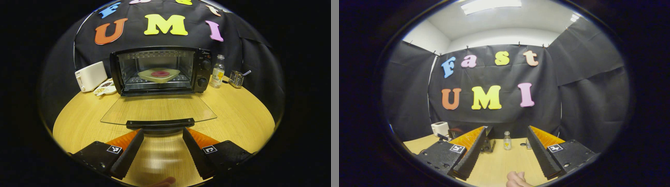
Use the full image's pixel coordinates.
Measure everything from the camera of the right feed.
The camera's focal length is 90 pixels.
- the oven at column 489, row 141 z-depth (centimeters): 50.5
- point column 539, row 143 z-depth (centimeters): 8.1
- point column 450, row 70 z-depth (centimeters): 88.4
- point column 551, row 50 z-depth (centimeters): 73.9
